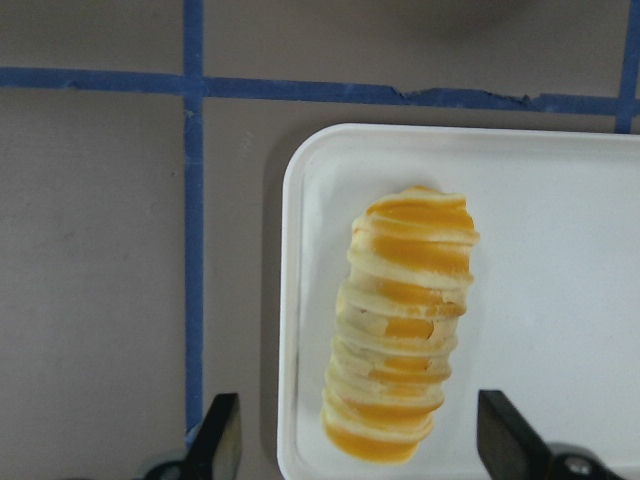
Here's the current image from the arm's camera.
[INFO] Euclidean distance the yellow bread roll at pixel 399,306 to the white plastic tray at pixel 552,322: 0.116 m
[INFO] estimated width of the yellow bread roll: 0.063 m
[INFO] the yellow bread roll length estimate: 0.141 m
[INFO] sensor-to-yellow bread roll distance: 0.225 m
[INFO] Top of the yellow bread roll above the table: 0.053 m
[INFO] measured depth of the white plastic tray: 0.279 m
